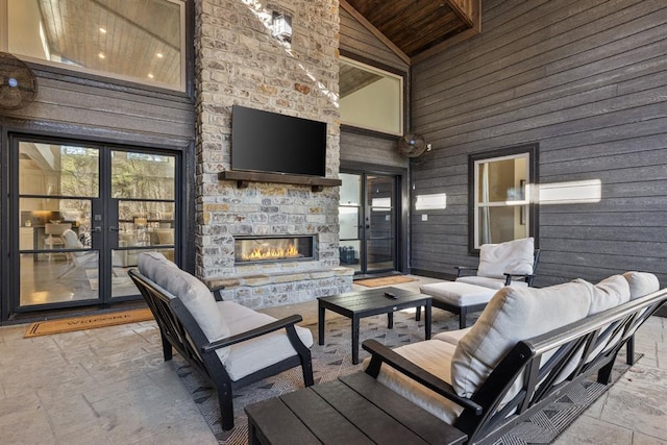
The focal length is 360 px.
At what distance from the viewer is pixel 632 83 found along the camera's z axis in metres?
4.38

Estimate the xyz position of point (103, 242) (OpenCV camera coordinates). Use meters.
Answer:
(-2.79, 0.24, 4.35)

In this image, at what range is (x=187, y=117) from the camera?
4734 mm

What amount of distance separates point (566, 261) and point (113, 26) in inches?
261

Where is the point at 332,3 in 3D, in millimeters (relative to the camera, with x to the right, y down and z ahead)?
(-8, -3443, 5629)

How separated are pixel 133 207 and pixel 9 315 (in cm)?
167

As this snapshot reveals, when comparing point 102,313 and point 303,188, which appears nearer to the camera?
point 102,313

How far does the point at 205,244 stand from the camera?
14.8 feet

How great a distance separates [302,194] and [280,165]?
23.1 inches

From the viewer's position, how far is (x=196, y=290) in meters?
1.82

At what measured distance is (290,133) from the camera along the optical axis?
5055mm

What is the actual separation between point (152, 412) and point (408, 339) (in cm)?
219

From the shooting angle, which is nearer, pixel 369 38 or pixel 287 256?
pixel 287 256

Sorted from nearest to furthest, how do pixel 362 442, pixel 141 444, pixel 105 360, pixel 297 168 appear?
pixel 362 442
pixel 141 444
pixel 105 360
pixel 297 168

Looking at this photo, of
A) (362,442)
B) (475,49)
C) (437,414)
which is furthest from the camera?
(475,49)

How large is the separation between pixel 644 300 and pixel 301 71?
483 centimetres

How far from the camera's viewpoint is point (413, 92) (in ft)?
23.7

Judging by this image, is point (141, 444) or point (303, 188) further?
point (303, 188)

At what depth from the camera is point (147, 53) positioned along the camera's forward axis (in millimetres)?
4566

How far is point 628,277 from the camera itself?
6.39ft

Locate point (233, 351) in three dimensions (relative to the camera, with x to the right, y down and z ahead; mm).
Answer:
(-563, 732, 2025)

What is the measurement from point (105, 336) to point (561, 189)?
5823mm

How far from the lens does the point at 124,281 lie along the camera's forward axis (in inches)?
179
